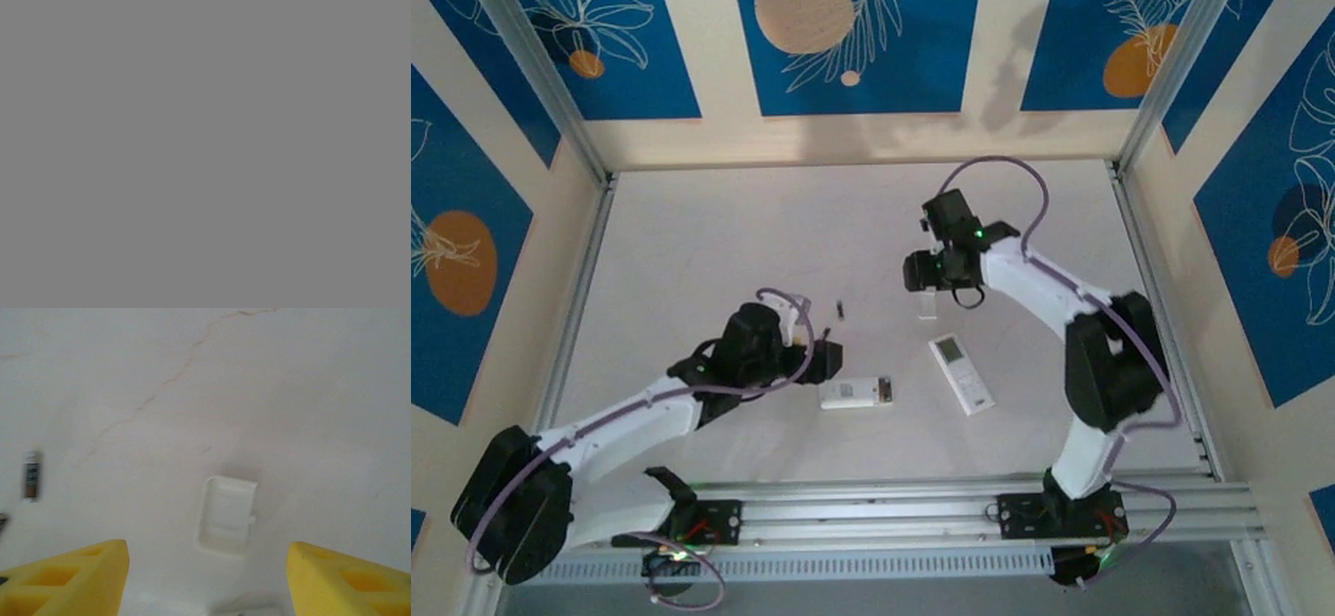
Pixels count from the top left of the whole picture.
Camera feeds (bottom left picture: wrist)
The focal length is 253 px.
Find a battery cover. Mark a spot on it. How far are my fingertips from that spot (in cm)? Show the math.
Where the fingertips would meet: at (207, 552), depth: about 9.4 cm
Battery cover: at (226, 514), depth: about 18.9 cm
Forward = object depth - fingertip depth = 18.9 - 9.4 = 9.5 cm
Right of the fingertips: about 1.5 cm
Down from the fingertips: about 0.6 cm
Distance = sqrt(forward^2 + right^2 + down^2) = sqrt(9.5^2 + 1.5^2 + 0.6^2) = 9.6 cm
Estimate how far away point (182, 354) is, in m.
0.196
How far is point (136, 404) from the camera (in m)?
0.201
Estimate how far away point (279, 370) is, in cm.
18.5
